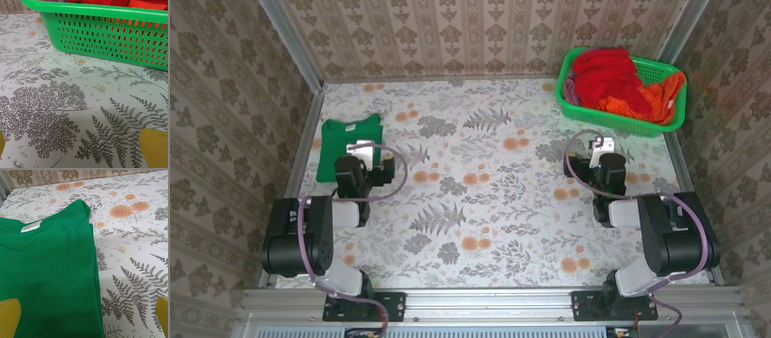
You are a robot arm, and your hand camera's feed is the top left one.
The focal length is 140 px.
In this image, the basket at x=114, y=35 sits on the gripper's right.
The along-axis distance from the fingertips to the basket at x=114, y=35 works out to 12.6 cm.
